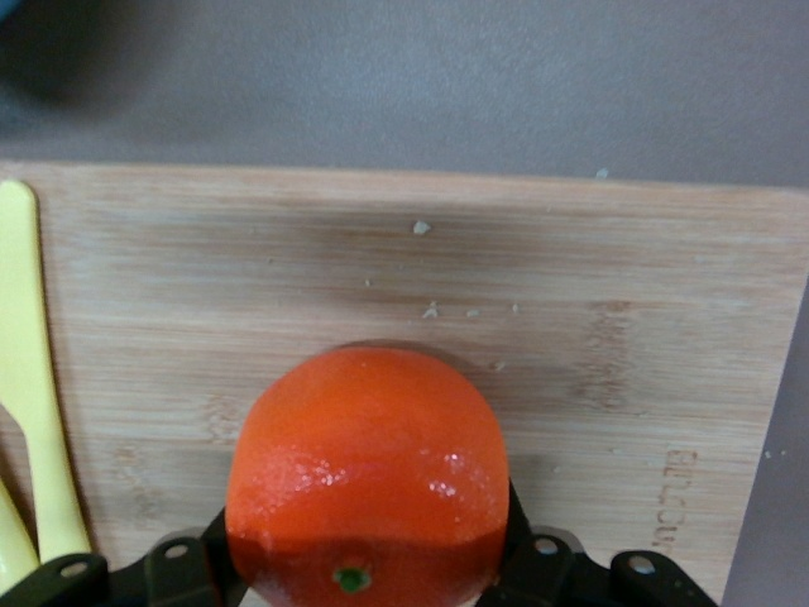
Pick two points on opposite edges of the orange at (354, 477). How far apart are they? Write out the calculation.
Actual size ≈ 6.7 cm
Edge pixels: (230, 477), (507, 477)
Size in the image = 507 - 230 = 277 px
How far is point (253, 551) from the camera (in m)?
0.111
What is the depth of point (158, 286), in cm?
15.1
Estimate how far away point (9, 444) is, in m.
0.166
